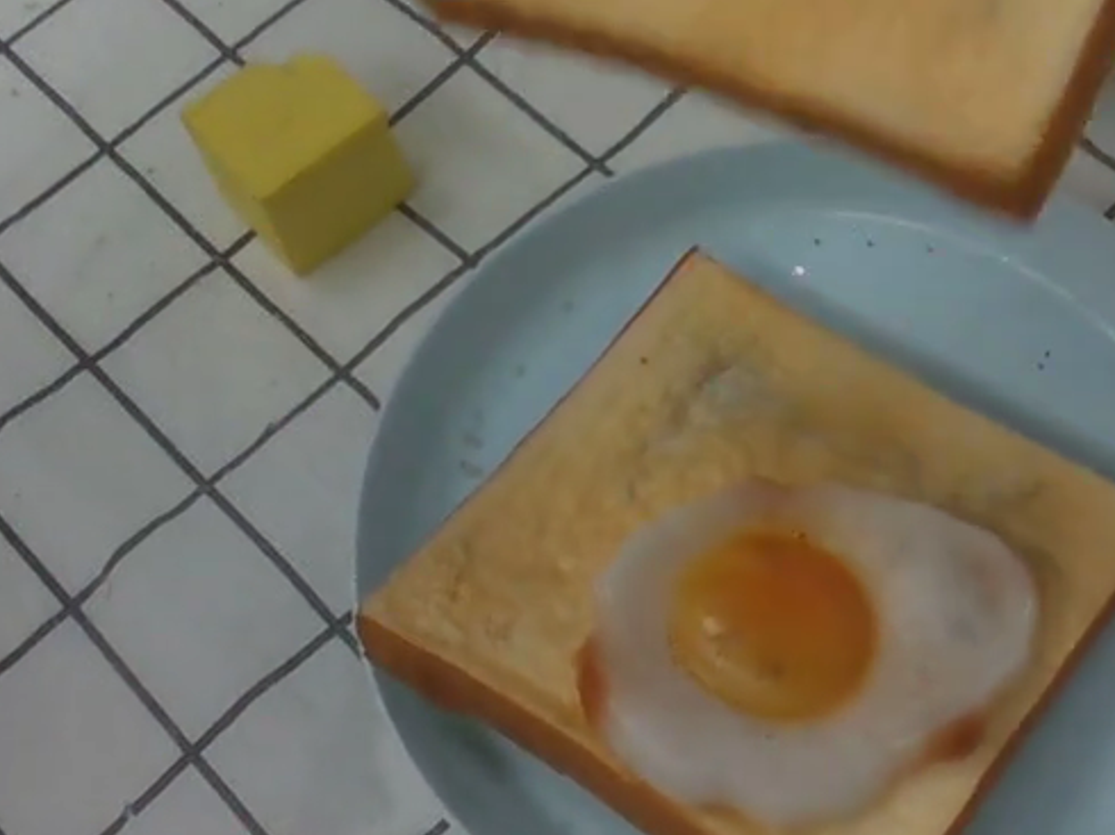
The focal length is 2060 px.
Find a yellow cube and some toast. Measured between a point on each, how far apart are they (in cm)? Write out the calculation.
Yellow cube: pixel (285, 123), depth ≈ 47.0 cm
Toast: pixel (731, 397), depth ≈ 43.0 cm
Gap across the image ≈ 11.5 cm
Depth gap = 47.0 − 43.0 = 4.0 cm
Straight-line distance = √(gap across the image² + depth gap²) = √(11.5² + 4.0²) = 12.2 cm
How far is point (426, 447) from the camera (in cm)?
45.0
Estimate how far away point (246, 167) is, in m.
0.466
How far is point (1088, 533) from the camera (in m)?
0.404
